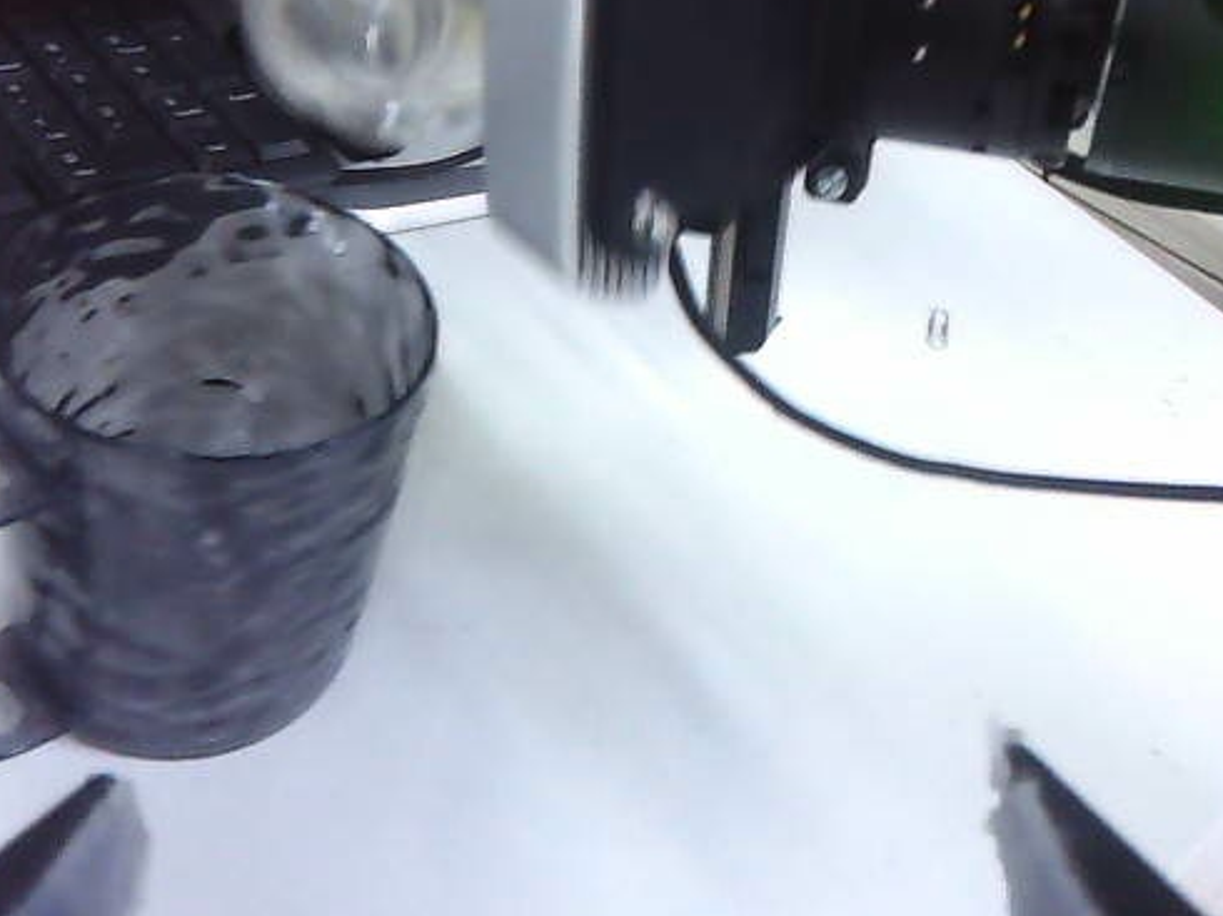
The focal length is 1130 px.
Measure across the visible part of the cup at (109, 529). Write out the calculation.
Actual span ≈ 11.9 cm
Edges: (45, 739), (217, 178)
Apparent span = √((217 - 45)² + (739 - 178)²) = 587 px
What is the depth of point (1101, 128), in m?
0.21
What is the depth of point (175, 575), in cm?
19.4
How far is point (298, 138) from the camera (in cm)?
36.6
